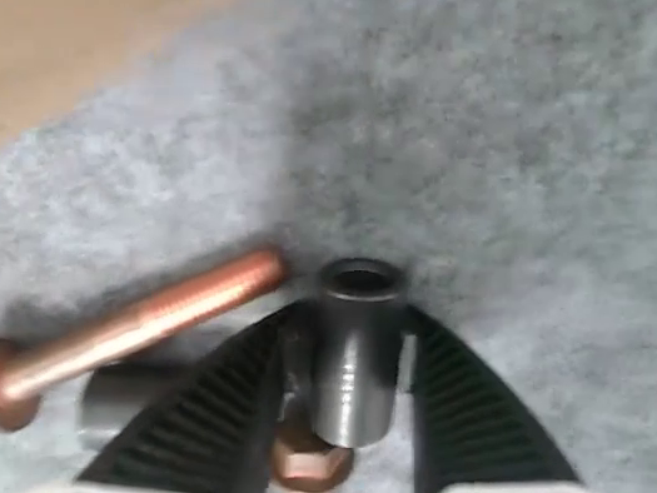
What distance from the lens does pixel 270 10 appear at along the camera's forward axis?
0.308 ft

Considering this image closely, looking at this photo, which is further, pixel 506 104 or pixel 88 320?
pixel 88 320

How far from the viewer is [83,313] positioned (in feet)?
0.395

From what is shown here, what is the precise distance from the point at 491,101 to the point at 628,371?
0.064 meters

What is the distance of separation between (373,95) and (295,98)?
1.4cm

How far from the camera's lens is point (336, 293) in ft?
0.325

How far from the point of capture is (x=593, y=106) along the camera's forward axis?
94 mm

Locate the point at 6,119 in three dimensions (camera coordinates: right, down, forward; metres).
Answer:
(-0.055, -0.022, 0.100)

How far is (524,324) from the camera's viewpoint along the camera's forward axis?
0.112 m

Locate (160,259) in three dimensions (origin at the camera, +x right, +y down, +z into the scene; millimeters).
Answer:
(-33, 3, 114)

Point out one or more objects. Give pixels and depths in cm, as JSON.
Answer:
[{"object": "dark sleeve", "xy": [357, 359], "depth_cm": 10.3}, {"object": "long copper bolt", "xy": [118, 333], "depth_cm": 10.9}]

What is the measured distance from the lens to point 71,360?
0.112 metres

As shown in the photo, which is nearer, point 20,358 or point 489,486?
point 489,486

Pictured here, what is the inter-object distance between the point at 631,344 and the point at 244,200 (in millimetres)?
82

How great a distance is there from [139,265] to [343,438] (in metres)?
0.052

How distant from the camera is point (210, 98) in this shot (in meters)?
0.101

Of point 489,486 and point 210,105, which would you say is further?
point 210,105

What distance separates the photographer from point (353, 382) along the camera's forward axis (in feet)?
0.343
